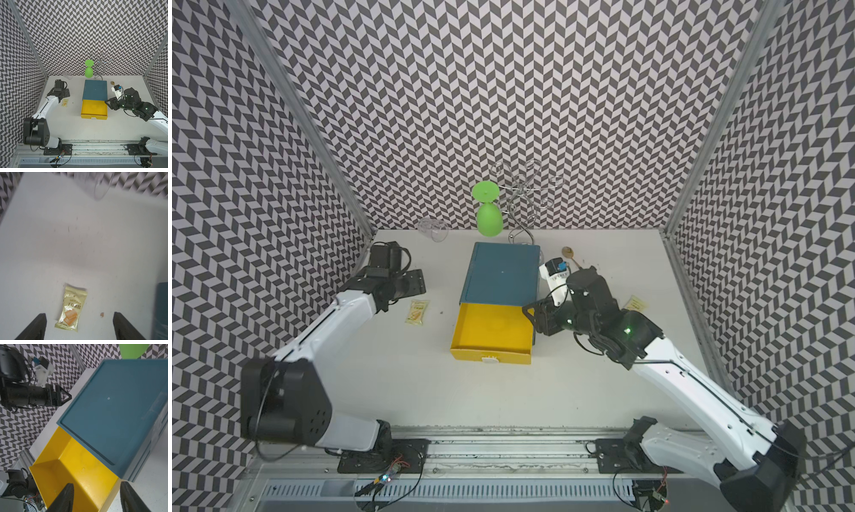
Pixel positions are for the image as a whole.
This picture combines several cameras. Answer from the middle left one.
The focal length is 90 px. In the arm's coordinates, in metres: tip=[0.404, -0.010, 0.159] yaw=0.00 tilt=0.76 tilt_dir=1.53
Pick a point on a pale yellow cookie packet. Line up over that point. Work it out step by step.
Pale yellow cookie packet: at (71, 307)
Where the gripper would land: (68, 296)
Offset right in the image: about 0.008 m
Offset up in the image: about -0.024 m
Image right, in the arm's axes = (cos(yaw), sin(yaw)) = (cos(0.00), sin(0.00)) = (1.000, 0.000)
Image up, in the arm's axes = (-sin(yaw), cos(yaw)) = (0.000, 1.000)
Move = offset right * image right + offset up * image up = 0.008 * (1.000, 0.000) + (-0.024) * (0.000, 1.000) = (0.008, -0.024) m
Target = tip + move = (0.404, -0.010) + (0.008, -0.024) = (0.412, -0.034) m
Length of the move = sqrt(0.008^2 + (-0.024)^2) = 0.025 m
Lined up before the move (within 0.02 m)? 0.025 >= 0.02, so no
